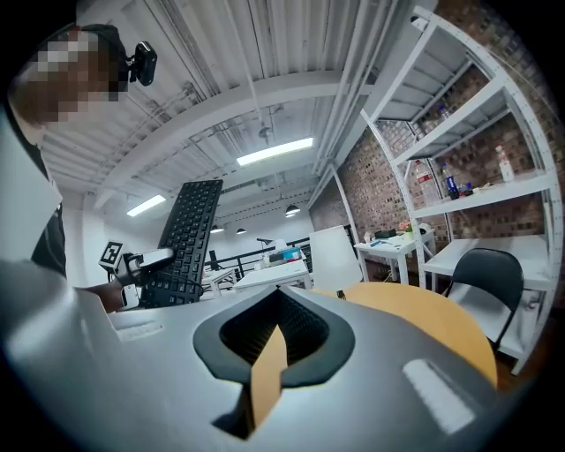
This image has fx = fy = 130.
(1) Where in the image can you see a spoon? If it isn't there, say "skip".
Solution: skip
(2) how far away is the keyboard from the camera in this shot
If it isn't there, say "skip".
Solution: Roughly 26 centimetres from the viewpoint.
